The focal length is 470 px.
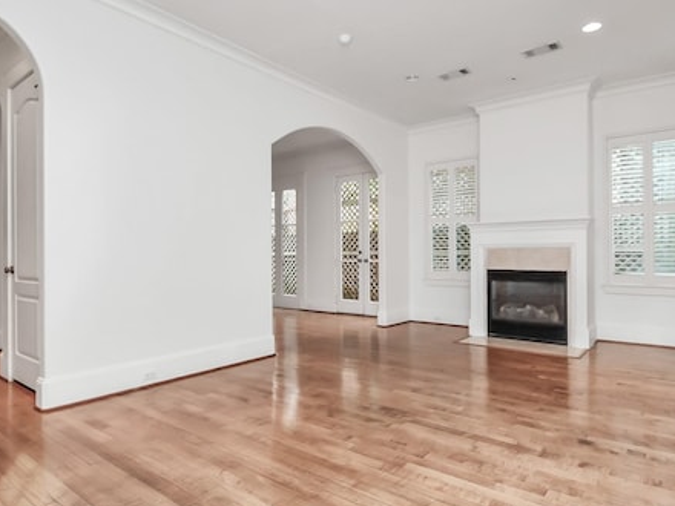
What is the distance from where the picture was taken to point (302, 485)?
2.18 meters

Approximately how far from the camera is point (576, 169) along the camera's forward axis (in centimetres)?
543

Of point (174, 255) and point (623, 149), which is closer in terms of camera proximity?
point (174, 255)

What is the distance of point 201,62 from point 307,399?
3058 mm

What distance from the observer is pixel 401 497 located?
6.78ft

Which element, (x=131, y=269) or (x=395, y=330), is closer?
(x=131, y=269)

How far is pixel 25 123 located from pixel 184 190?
4.33ft

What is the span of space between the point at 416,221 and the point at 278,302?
11.5ft

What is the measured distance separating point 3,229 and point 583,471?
4533 millimetres

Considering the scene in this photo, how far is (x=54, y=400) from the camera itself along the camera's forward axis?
10.5ft

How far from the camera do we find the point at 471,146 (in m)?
6.67

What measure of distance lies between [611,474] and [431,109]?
16.7 feet

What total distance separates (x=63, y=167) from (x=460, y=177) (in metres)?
5.15

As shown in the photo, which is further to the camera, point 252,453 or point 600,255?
point 600,255

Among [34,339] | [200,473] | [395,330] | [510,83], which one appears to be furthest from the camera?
[395,330]

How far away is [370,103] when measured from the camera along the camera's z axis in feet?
19.9

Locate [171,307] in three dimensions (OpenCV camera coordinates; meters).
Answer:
(-1.41, 0.46, 3.94)

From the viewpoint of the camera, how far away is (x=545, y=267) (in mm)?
5492

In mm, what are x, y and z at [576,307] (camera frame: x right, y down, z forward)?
(2695, 610, 5326)

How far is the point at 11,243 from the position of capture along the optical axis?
3.82 m

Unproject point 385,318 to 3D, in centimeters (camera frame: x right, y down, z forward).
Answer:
(69, 93, 677)

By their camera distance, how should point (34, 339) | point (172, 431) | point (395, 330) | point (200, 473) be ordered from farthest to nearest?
point (395, 330) > point (34, 339) > point (172, 431) > point (200, 473)

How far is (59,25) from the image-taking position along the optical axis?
10.6 feet
